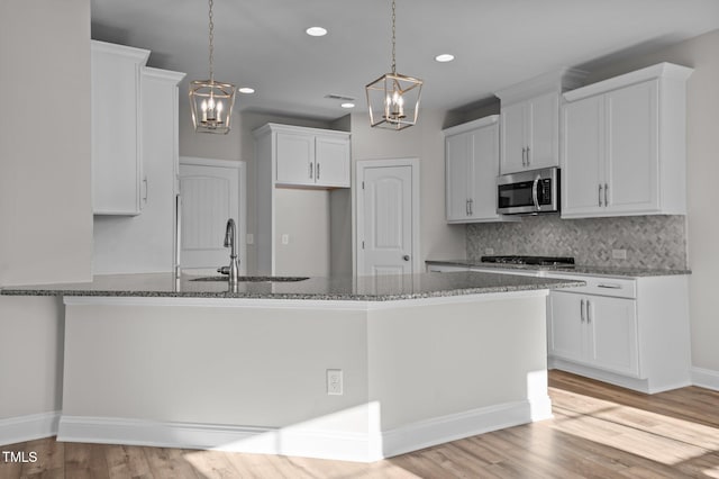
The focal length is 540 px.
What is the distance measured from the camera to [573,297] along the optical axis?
434 cm

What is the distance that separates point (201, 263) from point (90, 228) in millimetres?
2695

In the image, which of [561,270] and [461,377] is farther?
[561,270]

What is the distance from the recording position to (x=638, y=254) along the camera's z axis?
4.46 meters

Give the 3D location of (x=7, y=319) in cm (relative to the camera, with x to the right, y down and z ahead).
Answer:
(-196, 45, 299)

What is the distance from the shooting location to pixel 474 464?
8.53 feet

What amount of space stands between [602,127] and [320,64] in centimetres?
240

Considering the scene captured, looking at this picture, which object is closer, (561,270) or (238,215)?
(561,270)

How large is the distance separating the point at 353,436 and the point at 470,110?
15.2 ft

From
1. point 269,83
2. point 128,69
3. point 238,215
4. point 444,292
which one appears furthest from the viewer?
point 238,215

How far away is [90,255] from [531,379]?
2.75 m

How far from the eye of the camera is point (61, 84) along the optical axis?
313cm

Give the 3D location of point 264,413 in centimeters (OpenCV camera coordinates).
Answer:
(-49, 90, 277)

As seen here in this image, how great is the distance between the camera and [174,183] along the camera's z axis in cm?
420

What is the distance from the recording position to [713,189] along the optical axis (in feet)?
12.9

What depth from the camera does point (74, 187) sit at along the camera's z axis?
3.16m

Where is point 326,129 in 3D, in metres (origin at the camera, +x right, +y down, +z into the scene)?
(-0.39, -1.30, 6.34)

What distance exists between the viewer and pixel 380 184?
6266 millimetres

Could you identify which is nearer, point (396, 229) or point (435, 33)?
point (435, 33)

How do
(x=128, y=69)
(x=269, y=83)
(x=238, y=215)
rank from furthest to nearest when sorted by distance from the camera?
(x=238, y=215)
(x=269, y=83)
(x=128, y=69)

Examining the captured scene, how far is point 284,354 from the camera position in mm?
2756

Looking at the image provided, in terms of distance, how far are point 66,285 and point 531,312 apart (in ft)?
8.90

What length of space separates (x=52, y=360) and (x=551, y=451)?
2.81 m
